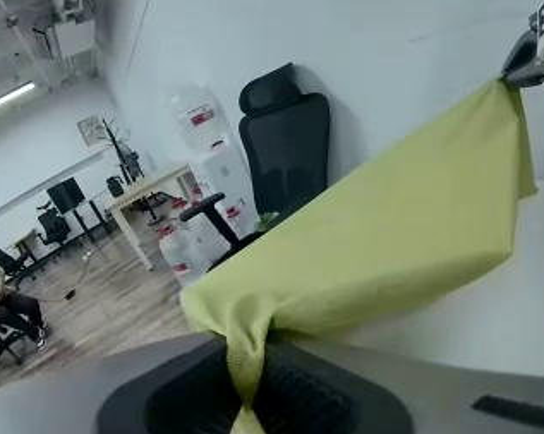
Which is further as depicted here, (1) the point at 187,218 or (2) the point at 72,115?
(2) the point at 72,115

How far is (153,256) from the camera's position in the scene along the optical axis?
270.3cm

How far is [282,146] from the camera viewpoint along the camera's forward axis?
1110 mm

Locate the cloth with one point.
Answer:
(361,237)

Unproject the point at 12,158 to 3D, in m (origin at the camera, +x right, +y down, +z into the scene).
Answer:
(-4.989, -1.074, 3.481)

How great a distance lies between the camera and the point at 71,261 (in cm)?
356.8

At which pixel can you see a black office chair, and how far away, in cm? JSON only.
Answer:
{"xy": [284, 151], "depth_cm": 111.4}

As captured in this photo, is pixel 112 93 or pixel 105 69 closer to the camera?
pixel 105 69

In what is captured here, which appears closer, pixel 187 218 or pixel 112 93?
pixel 187 218

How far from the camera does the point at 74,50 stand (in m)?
2.545

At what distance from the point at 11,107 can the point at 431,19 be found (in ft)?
20.306

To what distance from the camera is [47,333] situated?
188.6cm

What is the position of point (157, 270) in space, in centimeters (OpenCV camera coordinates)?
(-112.2, 53.9, 236.7)

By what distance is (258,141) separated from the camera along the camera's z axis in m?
1.202

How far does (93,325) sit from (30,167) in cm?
418.9

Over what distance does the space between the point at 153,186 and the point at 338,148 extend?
1858 millimetres

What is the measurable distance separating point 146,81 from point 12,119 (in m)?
3.733

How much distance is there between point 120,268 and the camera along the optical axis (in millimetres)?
2689

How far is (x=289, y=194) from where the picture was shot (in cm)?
117.3
